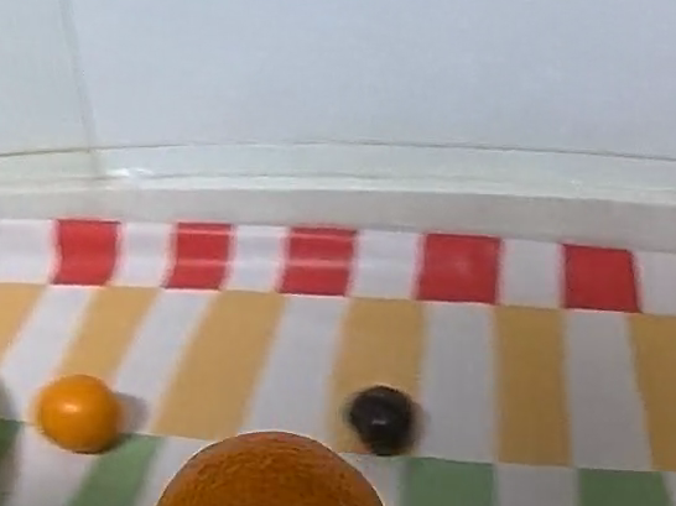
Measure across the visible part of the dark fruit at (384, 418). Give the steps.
Physical size ~ 2.9 cm
Edges: (357, 392), (410, 444)
Size in the image = sqrt((410 - 357)**2 + (444 - 392)**2) = 74 px
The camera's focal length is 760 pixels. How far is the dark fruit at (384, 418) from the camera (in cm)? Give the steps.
Depth = focal length * physical size / size in the image = 760 * 2.9 / 74 = 29.8 cm
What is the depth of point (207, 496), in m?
0.111
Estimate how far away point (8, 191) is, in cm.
43.6
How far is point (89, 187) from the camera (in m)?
0.426
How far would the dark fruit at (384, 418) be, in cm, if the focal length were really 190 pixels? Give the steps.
Depth = focal length * physical size / size in the image = 190 * 2.9 / 74 = 7.4 cm
